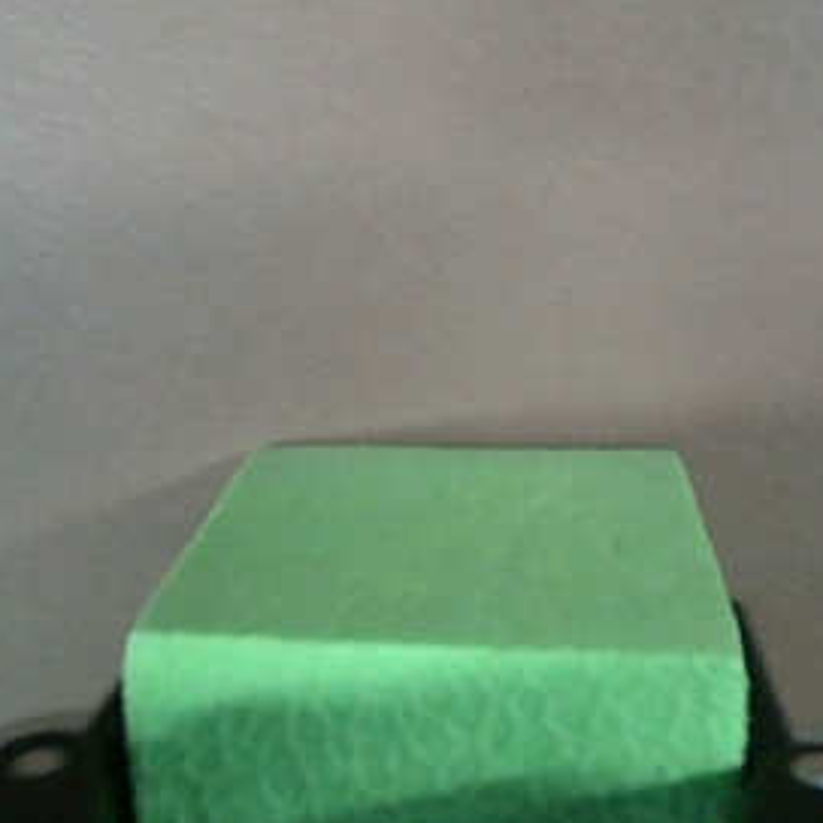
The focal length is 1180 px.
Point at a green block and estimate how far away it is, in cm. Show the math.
Location: (440, 679)
Edge pixels: (128, 703), (745, 703)
Span in pixels = 745 - 128 = 617 px
Real span ≈ 6.0 cm
Depth = focal length × real span / span in pixels = 1180 × 6.0 / 617 = 11.5 cm
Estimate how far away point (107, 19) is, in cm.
15.9
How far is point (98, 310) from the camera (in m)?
0.165
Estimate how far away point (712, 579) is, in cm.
12.8
